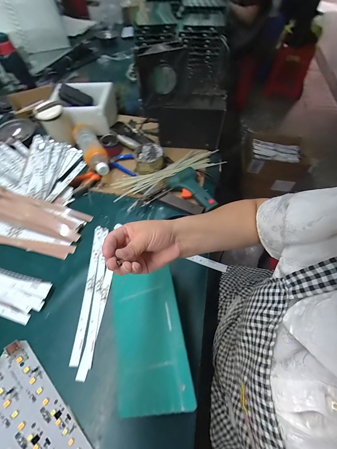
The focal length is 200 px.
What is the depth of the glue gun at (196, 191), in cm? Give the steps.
Edges: (180, 171), (206, 211)
True size ~ 12.9 cm
Apparent size = sqrt((206 - 180)**2 + (211 - 171)**2) = 48 px
Depth = focal length * true size / apparent size = 200 * 12.9 / 48 = 53.8 cm
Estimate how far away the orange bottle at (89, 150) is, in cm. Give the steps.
Edges: (76, 126), (107, 174)
True size ~ 17.2 cm
Apparent size = sqrt((107 - 76)**2 + (174 - 126)**2) = 57 px
Depth = focal length * true size / apparent size = 200 * 17.2 / 57 = 60.4 cm
